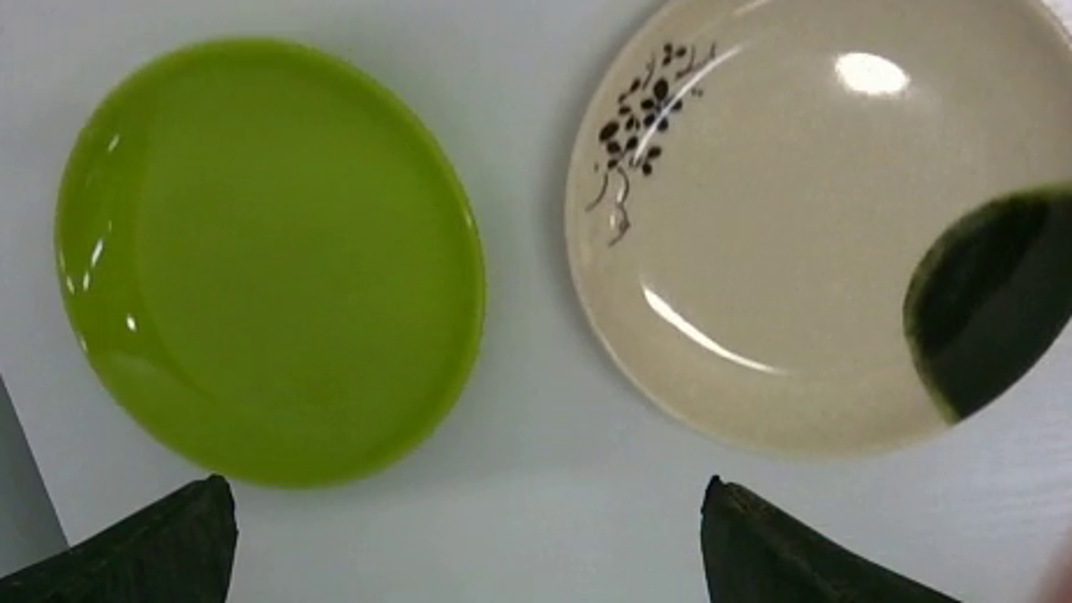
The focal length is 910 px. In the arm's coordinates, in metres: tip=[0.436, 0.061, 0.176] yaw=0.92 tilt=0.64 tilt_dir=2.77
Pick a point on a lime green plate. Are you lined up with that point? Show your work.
Lime green plate: pixel (272, 281)
Spot straight below the gripper: (582, 323)
Offset right in the picture ≈ -0.106 m
Offset up in the picture ≈ 0.014 m
Picture right, in the arm's axes = (cos(yaw), sin(yaw)) = (cos(0.92), sin(0.92)) = (0.606, 0.796)
Picture up, in the arm's axes = (-sin(yaw), cos(yaw)) = (-0.796, 0.606)
Move = offset right × picture right + offset up × picture up = -0.106 × (0.606, 0.796) + 0.014 × (-0.796, 0.606) = (-0.075, -0.076) m
Goal = tip + move = (0.436, 0.061) + (-0.075, -0.076) = (0.361, -0.015) m
Distance to move = √((-0.075)² + (-0.076)²) = 0.107 m
Lined up (within 0.02 m)? 0.107 ≥ 0.02, so no
